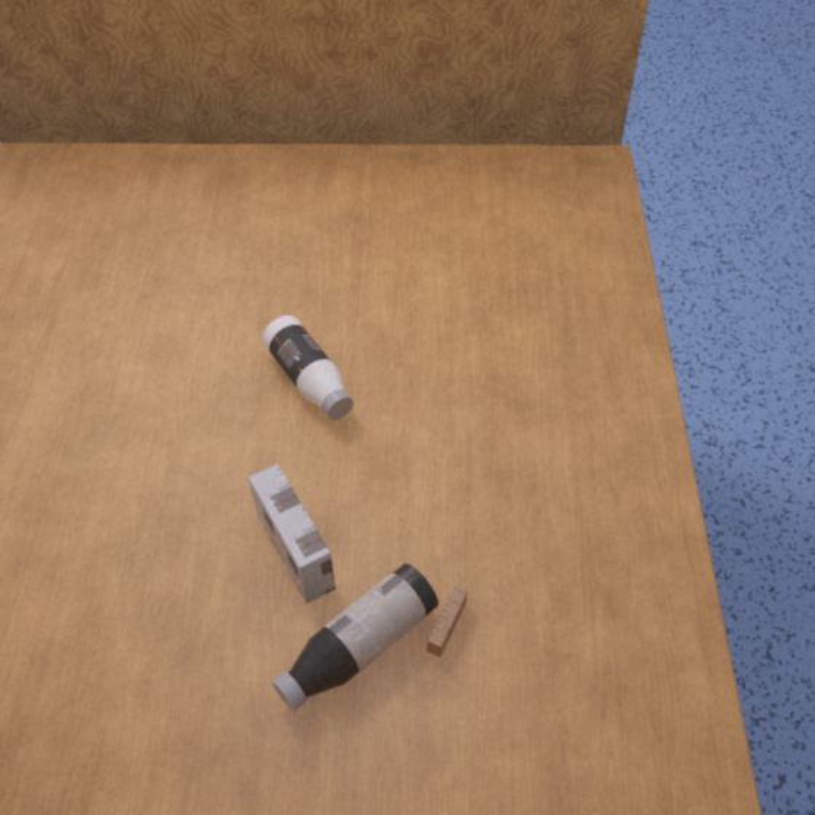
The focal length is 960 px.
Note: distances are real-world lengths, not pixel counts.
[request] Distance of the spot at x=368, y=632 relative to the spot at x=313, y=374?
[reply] around 29 cm
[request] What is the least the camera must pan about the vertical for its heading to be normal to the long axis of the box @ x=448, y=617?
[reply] around 65°
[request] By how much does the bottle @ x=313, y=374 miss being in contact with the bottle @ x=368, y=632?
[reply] around 19 cm
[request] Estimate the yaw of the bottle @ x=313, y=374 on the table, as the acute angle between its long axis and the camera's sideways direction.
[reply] around 57°
